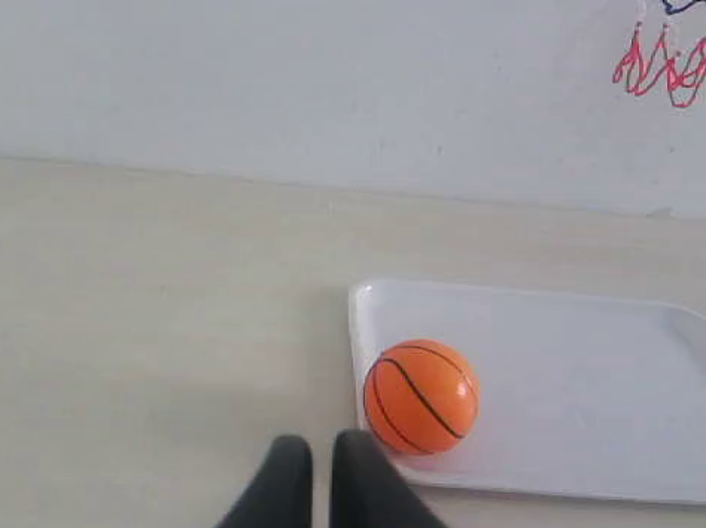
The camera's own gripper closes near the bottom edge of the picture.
is it lined up with the orange ball seen at (422,396) within 4 cm or not
Write 1 for yes and 0 for no.
Answer:
0
Distance from the jaw tips to the orange ball seen at (422,396) along the approach axis? (Unit: centimeters) Roughly is fine. Just the number.
Answer:
22
tcp to the white tray seen at (623,403) along the approach axis, how far
(Unit: centimeters) Roughly is fine. Just the number.
Answer:
30
gripper to the white tray seen at (623,403): go left or go right?
Answer:
right
